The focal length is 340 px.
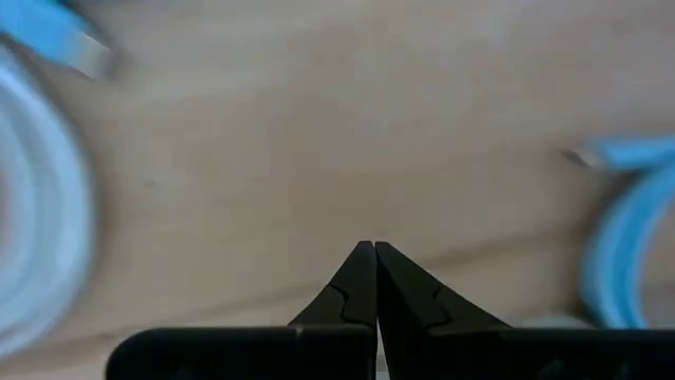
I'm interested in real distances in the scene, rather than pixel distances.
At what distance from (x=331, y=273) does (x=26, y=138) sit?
5.27 inches

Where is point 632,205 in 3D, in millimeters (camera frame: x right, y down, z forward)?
(137, 5, 159)

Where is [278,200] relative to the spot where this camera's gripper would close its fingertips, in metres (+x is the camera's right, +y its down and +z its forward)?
(-0.038, -0.016, 0.044)

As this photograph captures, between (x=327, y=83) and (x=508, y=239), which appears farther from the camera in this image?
(x=508, y=239)

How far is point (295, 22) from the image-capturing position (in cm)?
13.7

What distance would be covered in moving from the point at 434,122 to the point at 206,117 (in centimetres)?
9.8

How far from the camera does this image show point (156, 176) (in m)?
0.145

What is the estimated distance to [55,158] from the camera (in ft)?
0.425

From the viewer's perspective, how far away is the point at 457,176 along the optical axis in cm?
16.0

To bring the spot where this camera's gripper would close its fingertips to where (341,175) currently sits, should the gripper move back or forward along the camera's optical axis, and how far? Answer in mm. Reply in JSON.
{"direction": "forward", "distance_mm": 44}

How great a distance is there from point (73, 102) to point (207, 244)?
0.255 feet

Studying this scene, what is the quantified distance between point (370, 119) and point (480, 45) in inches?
2.24

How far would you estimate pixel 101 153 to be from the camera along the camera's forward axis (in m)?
0.140

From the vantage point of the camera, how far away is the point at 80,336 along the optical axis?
159 mm

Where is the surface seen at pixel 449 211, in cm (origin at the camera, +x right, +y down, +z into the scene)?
(5.3, 0.9, 16.4)

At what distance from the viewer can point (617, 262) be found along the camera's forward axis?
0.163 meters

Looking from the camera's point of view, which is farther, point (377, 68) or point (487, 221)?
point (487, 221)

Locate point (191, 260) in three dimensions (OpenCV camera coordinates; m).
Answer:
(-0.068, 0.030, 0.156)

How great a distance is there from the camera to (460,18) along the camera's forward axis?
0.469 feet

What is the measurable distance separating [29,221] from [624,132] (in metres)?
0.269

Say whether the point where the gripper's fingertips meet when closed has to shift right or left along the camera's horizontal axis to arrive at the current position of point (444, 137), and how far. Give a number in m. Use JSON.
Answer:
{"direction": "right", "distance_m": 0.037}

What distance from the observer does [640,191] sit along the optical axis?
15.9 centimetres

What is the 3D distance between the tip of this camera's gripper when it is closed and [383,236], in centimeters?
5.5

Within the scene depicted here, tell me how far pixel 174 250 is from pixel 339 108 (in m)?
0.097

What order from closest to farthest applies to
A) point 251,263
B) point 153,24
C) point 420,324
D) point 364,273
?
point 420,324
point 364,273
point 153,24
point 251,263

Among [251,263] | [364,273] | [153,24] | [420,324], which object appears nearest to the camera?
[420,324]

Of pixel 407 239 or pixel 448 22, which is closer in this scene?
pixel 448 22
